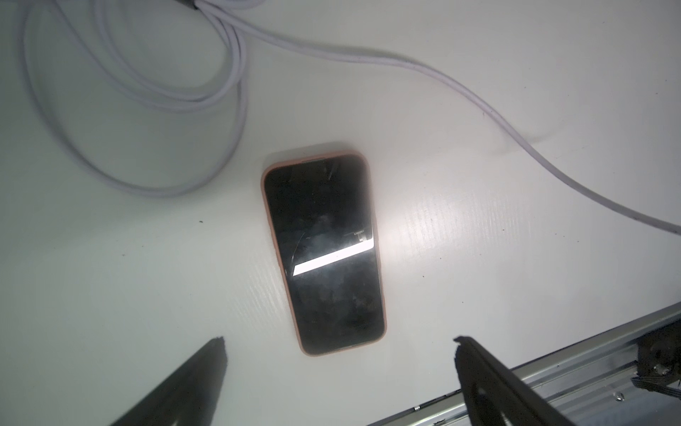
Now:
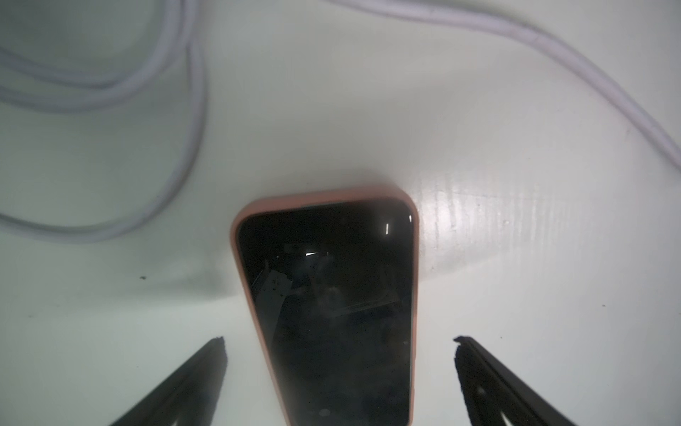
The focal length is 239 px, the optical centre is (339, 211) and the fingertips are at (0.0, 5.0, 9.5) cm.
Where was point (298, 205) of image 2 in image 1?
[300, 161]
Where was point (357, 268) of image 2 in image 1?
[338, 201]
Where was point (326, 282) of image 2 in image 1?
[320, 212]
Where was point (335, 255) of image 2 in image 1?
[324, 192]
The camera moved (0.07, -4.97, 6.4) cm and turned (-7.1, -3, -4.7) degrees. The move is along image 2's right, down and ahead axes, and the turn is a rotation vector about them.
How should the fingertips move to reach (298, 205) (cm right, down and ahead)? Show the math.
In image 1: (300, 161)
Lens distortion: small
With the camera's turn undone = (300, 161) rotated by (7.1, 3, 4.7) degrees = (317, 127)
Shift in y = 127 − 205 = -78 px
Pixels from centre = 127 − 211 = -84 px
Depth = (focal length × move down − pixels from centre × move ahead) ÷ shift = (239 × (-4.97) − (-84) × 6.4) ÷ (-78) = (-1187.83 − (-537.6)) ÷ (-78) = -650.23 ÷ (-78) = 8.3 cm
Right of the camera = (x − centre x) × depth ÷ focal length = (298 − 339) × 8.3 ÷ 239 = -1.4 cm
Down from the camera = (y − centre y) × depth ÷ focal length = (205 − 211) × 8.3 ÷ 239 = -0.2 cm
Offset = (right, down, depth) − fingertips = (-1.4, -0.2, 8.3) − (0.0, 5.0, 9.5) = (-1.4, -5.2, -1.2) cm
Between the fingers? no
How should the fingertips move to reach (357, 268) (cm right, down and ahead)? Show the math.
In image 1: (338, 201)
Lens distortion: small
With the camera's turn undone = (338, 201) rotated by (7.1, 3, 4.7) degrees = (353, 171)
Shift in y = 171 − 268 = -97 px
Pixels from centre = 171 − 211 = -40 px
Depth = (focal length × move down − pixels from centre × move ahead) ÷ shift = (239 × (-4.97) − (-40) × 6.4) ÷ (-97) = (-1187.83 − (-256)) ÷ (-97) = -931.83 ÷ (-97) = 9.6 cm
Right of the camera ≈ 0.7 cm
Down from the camera ≈ 2.1 cm
Offset = (right, down, depth) − fingertips = (0.7, 2.1, 9.6) − (0.0, 5.0, 9.5) = (0.7, -2.9, 0.1) cm
Between the fingers? no
